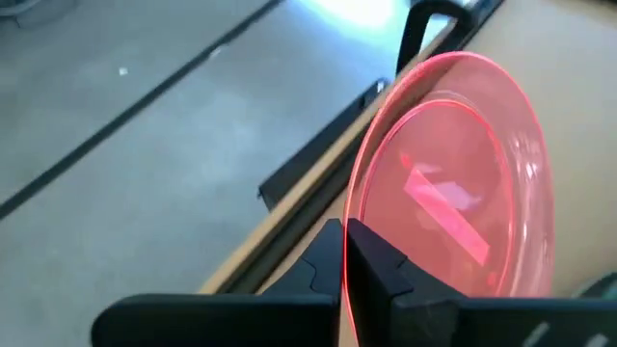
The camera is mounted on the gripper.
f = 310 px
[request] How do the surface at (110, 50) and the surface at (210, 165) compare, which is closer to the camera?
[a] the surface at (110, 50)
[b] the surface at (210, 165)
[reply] b
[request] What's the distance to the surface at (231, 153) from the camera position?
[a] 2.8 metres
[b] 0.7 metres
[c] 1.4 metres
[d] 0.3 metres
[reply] c
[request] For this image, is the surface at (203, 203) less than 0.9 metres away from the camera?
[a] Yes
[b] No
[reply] b
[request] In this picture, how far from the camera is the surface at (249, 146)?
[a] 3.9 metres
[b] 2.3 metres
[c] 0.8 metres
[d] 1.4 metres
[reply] d
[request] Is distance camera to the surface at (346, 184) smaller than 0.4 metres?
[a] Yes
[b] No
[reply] a
